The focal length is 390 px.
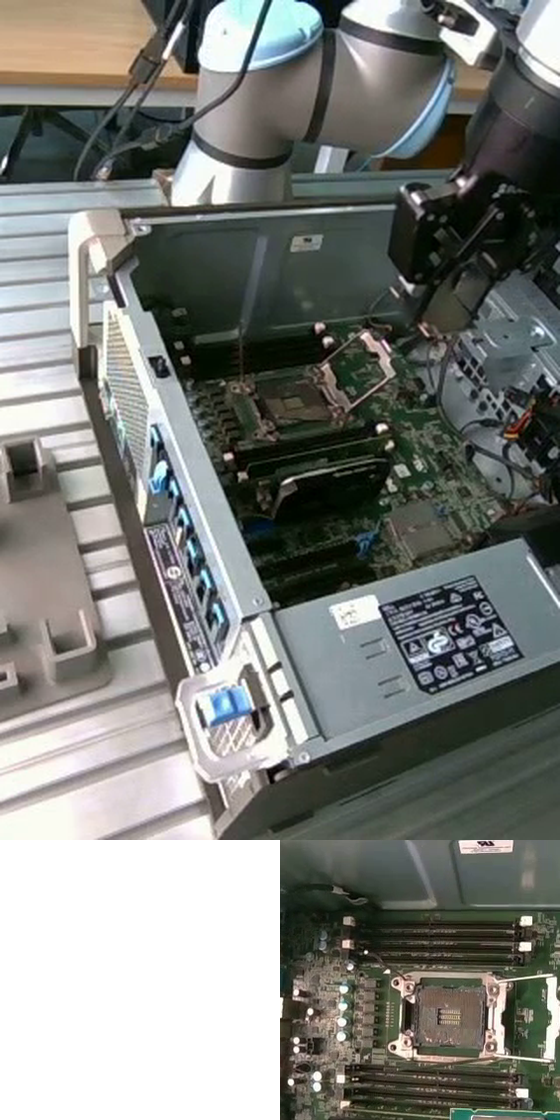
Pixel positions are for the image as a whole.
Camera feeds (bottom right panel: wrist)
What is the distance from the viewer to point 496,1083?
309 millimetres

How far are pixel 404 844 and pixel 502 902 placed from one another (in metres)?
0.116

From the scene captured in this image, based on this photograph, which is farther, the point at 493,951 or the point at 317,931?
the point at 317,931

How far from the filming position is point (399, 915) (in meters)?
0.348

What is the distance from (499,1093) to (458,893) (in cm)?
16.0

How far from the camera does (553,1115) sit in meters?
0.154

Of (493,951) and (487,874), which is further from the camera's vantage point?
(493,951)

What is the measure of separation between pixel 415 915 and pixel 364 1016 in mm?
97

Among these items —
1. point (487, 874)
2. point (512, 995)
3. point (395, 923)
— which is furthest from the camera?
point (395, 923)

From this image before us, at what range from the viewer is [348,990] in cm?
34.1

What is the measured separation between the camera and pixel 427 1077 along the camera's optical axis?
1.057 feet

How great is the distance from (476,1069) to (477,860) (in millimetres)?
162

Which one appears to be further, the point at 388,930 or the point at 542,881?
the point at 388,930

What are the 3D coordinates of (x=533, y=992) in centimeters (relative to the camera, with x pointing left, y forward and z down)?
(-9.3, 31.8, 1.1)

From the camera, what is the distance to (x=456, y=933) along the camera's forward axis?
0.332 meters

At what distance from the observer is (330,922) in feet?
1.162

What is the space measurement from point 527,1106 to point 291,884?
249 mm

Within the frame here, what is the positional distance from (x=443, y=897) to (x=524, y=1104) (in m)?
0.175

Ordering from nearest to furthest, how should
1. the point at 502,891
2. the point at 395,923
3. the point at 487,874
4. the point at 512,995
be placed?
the point at 487,874
the point at 502,891
the point at 512,995
the point at 395,923

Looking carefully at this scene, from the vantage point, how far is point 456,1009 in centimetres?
32.5

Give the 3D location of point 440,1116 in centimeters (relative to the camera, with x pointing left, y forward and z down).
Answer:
(-1.7, 31.7, 11.4)

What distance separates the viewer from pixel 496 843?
224mm

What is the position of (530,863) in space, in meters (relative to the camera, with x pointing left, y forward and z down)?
(-0.068, 0.246, -0.071)
